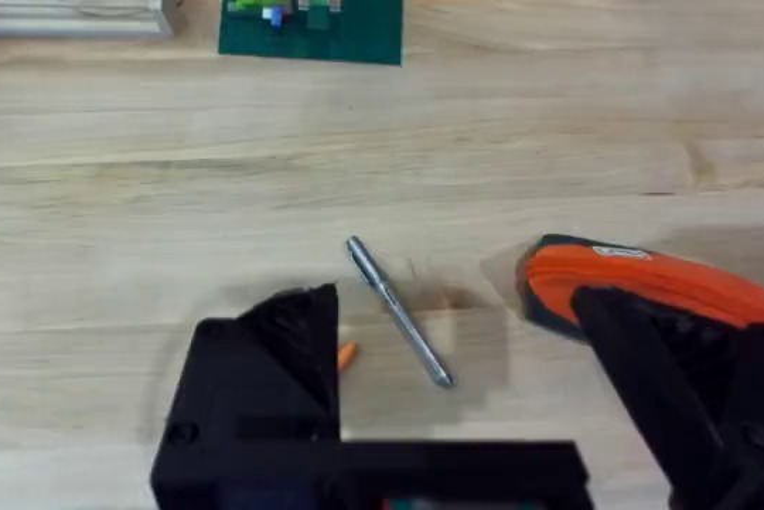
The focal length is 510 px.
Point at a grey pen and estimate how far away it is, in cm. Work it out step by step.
Location: (374, 276)
Edge pixels: (348, 239), (448, 386)
Span in pixels = √((448 - 348)² + (386 - 239)²) = 178 px
True span ≈ 14.2 cm
Distance from the camera = focal length · true span / span in pixels = 510 · 14.2 / 178 = 40.7 cm
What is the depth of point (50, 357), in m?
0.412
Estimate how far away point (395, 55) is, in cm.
45.6
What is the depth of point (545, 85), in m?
0.459
